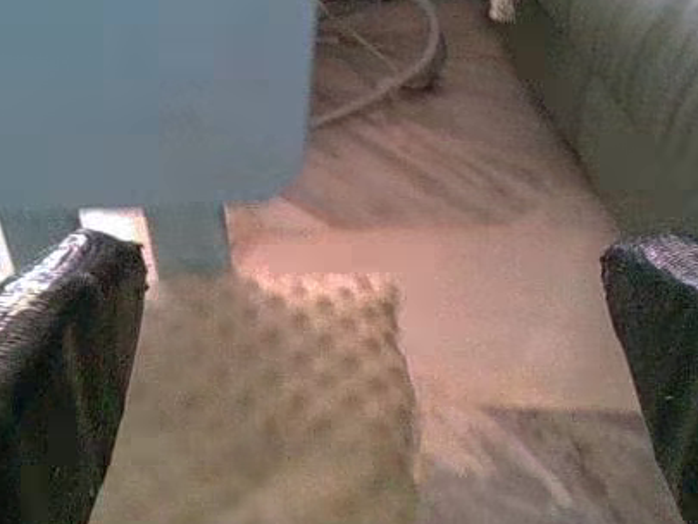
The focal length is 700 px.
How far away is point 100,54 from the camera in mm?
358

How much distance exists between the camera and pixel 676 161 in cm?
69.6

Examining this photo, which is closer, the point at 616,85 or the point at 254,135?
the point at 254,135

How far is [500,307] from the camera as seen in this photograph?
3.073ft

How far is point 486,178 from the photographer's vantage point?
112.8cm

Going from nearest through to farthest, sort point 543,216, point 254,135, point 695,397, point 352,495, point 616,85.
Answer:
point 695,397 → point 352,495 → point 254,135 → point 616,85 → point 543,216

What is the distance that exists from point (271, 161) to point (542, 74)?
2.562 ft

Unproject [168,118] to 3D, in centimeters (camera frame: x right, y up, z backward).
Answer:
(-9.9, 7.9, -37.7)

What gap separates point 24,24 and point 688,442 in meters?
0.36

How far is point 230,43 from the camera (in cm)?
35.4

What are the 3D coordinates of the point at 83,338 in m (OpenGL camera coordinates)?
(-0.029, -0.008, -0.077)

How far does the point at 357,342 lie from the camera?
1.269 feet

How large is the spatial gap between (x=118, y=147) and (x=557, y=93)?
2.566ft

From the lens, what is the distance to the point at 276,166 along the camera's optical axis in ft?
1.29

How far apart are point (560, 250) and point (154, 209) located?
0.72 meters

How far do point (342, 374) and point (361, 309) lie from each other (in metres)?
0.05

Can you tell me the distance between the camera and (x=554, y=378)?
33.92 inches

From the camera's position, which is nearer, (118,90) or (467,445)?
(118,90)

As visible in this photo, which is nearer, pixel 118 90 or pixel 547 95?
pixel 118 90

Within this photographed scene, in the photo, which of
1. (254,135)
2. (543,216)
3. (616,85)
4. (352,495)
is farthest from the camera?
(543,216)

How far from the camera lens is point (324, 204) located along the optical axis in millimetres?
1109

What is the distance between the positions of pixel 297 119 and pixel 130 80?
0.09 metres

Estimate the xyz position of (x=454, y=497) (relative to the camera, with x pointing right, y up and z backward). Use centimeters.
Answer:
(11.1, -24.7, -76.8)
